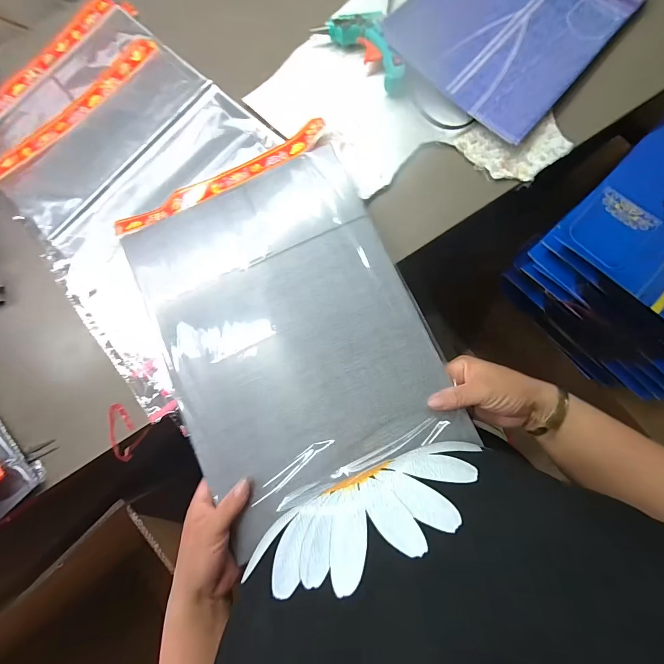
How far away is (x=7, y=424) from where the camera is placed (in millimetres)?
382

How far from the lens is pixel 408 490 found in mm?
218

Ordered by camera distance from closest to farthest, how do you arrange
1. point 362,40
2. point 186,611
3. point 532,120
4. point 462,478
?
1. point 462,478
2. point 186,611
3. point 532,120
4. point 362,40

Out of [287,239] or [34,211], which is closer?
[287,239]

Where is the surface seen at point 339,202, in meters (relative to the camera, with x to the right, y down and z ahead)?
(0.009, -0.152, 0.374)

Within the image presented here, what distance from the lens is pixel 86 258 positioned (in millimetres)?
409

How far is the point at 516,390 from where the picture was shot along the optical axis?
12.48 inches

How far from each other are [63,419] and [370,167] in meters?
0.485

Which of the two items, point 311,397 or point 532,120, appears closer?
point 311,397

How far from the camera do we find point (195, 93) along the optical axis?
0.441m

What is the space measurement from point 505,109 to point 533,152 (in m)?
0.062

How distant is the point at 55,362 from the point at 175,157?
1.004 ft

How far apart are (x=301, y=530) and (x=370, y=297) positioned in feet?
0.748

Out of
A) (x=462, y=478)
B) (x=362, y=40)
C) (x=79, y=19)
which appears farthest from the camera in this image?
(x=79, y=19)

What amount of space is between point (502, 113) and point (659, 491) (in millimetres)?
424

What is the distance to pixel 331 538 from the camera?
20.8cm

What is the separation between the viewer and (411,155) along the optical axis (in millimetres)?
403

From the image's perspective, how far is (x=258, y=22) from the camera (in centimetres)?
63.1

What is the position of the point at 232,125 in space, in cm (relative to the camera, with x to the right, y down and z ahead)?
(-13.3, -27.6, 42.8)

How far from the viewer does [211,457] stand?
33.0 centimetres

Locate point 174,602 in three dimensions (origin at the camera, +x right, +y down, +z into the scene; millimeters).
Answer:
(-147, 252, 298)

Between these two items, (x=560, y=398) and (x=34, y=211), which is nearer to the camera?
(x=560, y=398)

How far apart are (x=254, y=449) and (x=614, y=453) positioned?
1.130 ft
